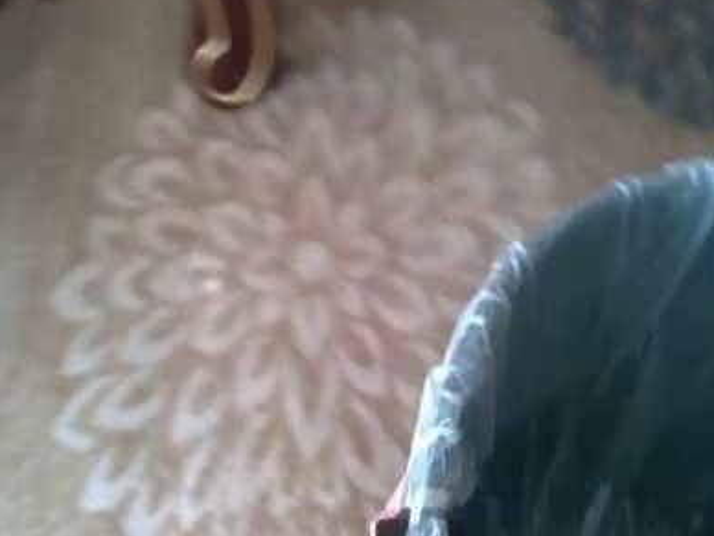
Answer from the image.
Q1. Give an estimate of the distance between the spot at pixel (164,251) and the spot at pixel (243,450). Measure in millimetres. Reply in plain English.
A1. That's roughly 178 mm.

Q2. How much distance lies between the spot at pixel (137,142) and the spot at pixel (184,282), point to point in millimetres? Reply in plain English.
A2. It's about 145 mm.

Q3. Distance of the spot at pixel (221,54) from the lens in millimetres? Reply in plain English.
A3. Roughly 634 mm from the viewpoint.

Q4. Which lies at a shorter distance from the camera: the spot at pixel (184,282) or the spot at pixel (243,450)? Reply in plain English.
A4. The spot at pixel (243,450).

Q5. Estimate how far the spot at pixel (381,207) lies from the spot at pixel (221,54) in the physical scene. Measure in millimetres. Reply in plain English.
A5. ~206 mm

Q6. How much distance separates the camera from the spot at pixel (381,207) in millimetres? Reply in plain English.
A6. Roughly 587 mm.

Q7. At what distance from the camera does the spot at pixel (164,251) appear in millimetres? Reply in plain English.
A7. The depth is 582 mm.

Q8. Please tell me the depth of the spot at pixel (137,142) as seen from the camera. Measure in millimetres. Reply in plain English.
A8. Its depth is about 640 mm.

